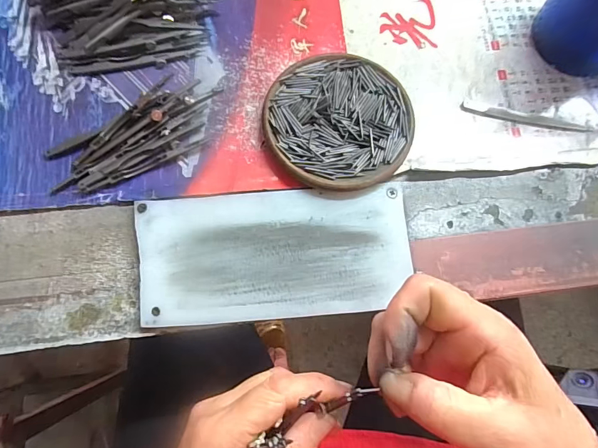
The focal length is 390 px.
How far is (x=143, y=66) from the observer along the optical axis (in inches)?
12.56

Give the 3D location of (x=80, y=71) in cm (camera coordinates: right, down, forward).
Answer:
(-18.0, -12.6, 31.3)

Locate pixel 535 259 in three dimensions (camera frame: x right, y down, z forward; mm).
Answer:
(179, 27, 301)

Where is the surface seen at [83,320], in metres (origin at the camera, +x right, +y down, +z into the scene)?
(-0.155, 0.069, 0.275)

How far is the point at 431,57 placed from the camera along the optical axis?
337mm

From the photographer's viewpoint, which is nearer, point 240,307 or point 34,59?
point 240,307

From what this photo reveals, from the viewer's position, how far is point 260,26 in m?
0.334

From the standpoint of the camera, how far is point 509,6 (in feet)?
1.155

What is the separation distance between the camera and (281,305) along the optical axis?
277 millimetres

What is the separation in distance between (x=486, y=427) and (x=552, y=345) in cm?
96.6

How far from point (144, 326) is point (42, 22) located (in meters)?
0.273

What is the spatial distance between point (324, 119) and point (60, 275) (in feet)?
0.751

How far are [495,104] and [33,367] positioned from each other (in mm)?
1007

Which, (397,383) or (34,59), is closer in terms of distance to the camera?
(397,383)

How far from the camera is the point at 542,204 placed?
313 mm

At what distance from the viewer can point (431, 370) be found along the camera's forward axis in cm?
21.2

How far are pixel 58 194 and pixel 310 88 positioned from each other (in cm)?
21.0

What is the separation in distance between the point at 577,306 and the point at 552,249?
84.1cm

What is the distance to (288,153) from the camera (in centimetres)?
29.2

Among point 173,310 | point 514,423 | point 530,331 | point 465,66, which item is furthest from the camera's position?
point 530,331

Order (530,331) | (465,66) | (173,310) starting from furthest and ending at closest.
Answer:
(530,331) → (465,66) → (173,310)

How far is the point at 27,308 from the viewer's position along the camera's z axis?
0.896ft

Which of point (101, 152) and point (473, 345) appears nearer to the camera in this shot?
point (473, 345)
